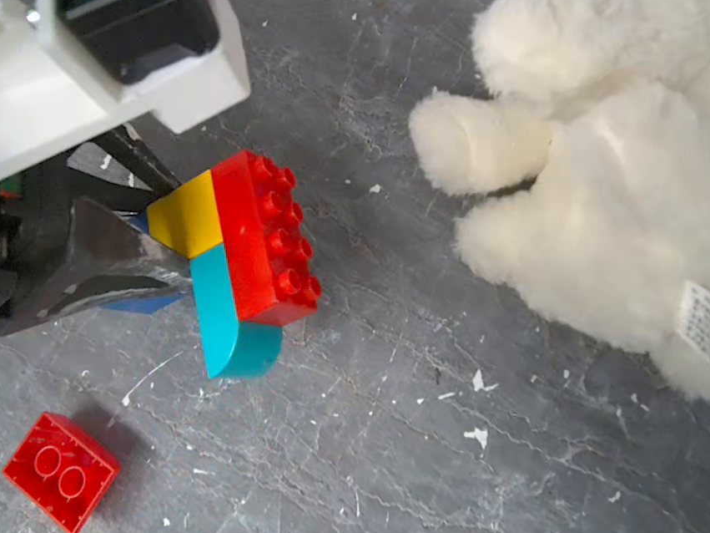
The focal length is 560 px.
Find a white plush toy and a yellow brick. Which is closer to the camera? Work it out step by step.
White plush toy: pixel (666, 108), depth ≈ 18.1 cm
Yellow brick: pixel (182, 220), depth ≈ 22.8 cm
Depths: 18.1 < 22.8
Closer: white plush toy
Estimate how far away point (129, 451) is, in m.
0.282
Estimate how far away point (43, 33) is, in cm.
13.2
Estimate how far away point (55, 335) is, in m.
0.306
